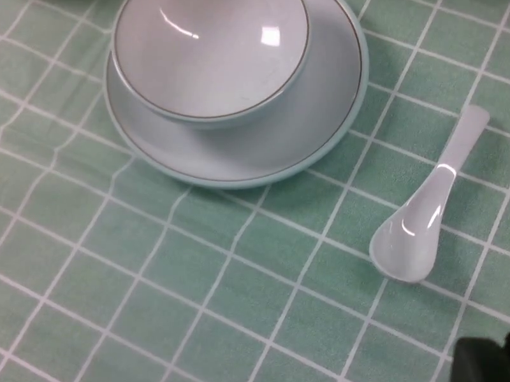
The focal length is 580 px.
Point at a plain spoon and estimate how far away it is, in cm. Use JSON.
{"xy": [403, 246], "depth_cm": 36.4}
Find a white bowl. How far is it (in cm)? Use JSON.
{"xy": [211, 44], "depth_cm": 36.5}
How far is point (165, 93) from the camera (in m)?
0.36
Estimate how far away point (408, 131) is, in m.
0.40
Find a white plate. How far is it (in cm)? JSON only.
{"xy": [239, 157], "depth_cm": 38.2}
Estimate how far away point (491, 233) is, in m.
0.37
